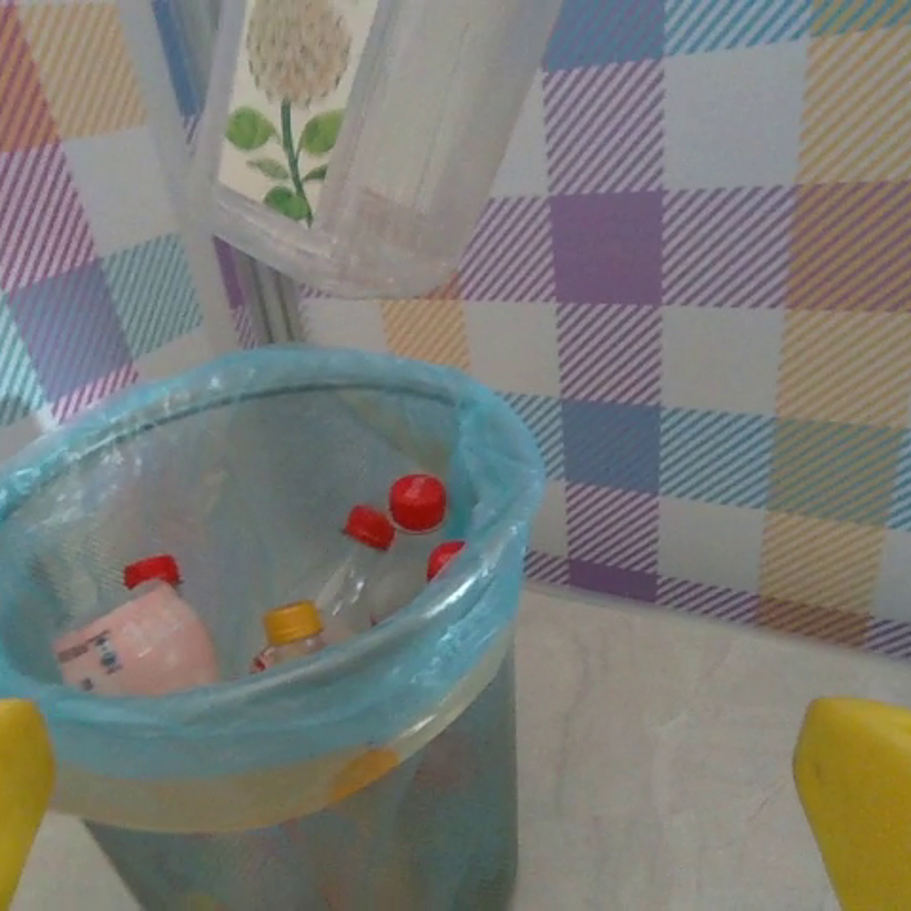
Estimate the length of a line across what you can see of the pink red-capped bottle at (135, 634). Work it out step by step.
Actual size ≈ 6.2 cm
Opposite edges: (58, 660), (197, 614)
Size in the image = sqrt((197 - 58)^2 + (660 - 614)^2) = 146 px
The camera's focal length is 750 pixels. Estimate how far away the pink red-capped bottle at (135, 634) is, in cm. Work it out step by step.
Depth = focal length * actual size / size in the image = 750 * 6.2 / 146 = 31.8 cm
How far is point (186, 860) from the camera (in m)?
0.301
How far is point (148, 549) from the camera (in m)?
0.438
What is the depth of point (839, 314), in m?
0.524
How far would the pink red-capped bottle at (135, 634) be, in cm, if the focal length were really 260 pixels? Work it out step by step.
Depth = focal length * actual size / size in the image = 260 * 6.2 / 146 = 11.0 cm
